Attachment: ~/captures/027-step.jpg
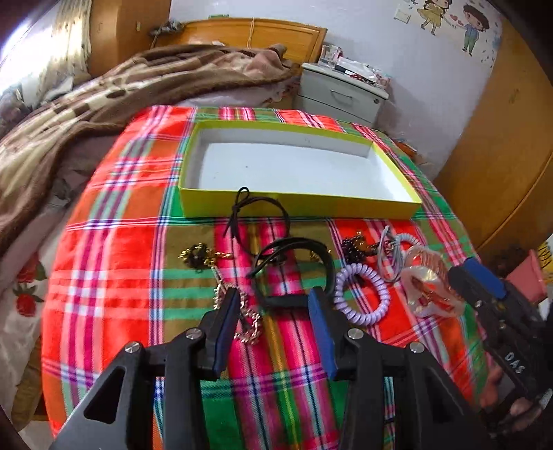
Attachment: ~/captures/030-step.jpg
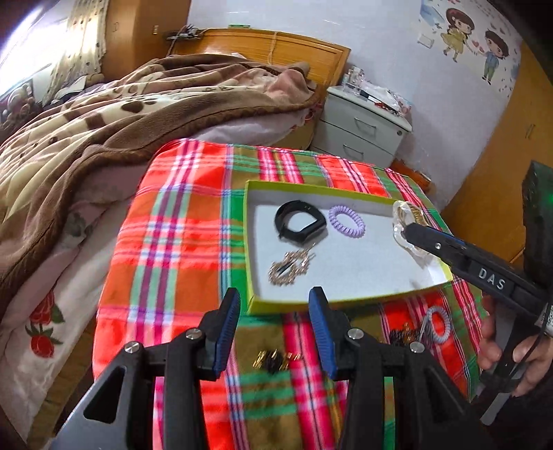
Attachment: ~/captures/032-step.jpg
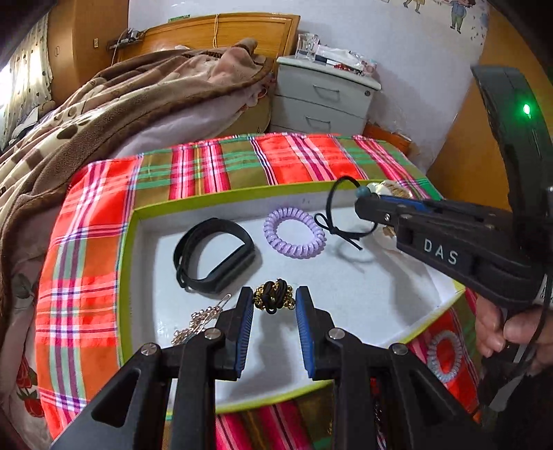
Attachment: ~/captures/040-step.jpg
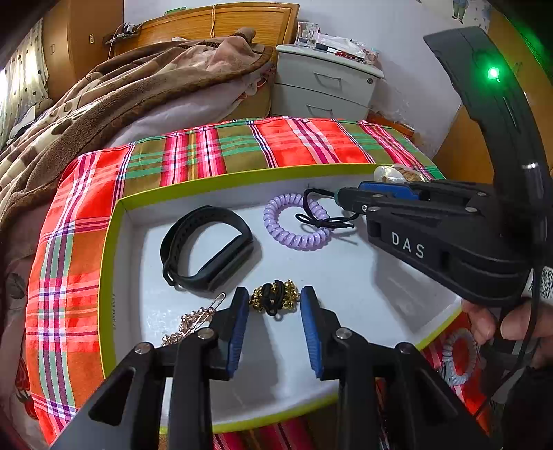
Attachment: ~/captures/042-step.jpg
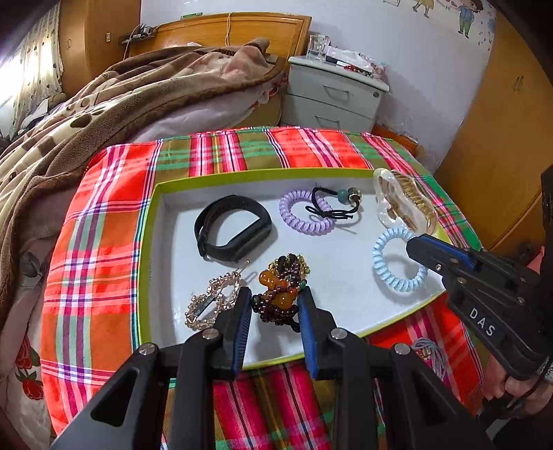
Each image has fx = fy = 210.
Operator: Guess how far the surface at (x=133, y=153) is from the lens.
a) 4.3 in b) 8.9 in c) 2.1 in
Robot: b
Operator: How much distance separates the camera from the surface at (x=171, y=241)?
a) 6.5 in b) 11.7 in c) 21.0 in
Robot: a
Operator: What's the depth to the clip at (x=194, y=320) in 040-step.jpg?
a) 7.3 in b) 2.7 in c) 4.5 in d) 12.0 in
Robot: c
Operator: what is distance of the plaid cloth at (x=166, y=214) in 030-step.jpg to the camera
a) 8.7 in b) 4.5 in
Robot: a
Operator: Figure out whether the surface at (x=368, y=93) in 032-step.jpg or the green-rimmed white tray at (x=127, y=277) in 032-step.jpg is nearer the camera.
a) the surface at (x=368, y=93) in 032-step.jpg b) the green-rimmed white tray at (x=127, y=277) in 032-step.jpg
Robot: b
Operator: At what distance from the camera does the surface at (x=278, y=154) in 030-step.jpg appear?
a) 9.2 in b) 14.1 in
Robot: b
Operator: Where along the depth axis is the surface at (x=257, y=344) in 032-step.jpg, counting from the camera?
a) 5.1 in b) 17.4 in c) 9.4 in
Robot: a
